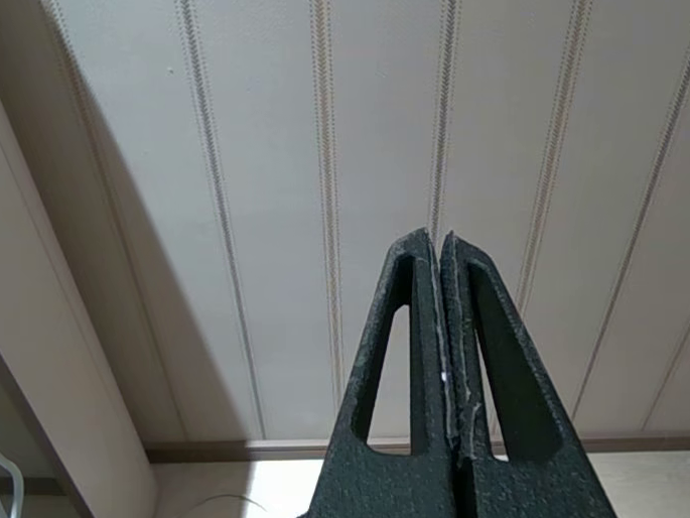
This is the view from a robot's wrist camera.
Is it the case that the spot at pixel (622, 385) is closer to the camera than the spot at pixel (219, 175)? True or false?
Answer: False.
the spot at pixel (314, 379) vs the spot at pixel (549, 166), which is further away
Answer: The spot at pixel (314, 379).
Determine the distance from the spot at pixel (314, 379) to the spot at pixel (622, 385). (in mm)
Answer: 428 millimeters.
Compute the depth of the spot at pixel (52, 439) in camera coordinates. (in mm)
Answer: 678 millimeters.
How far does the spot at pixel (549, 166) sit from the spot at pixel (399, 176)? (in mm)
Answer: 152 millimeters.
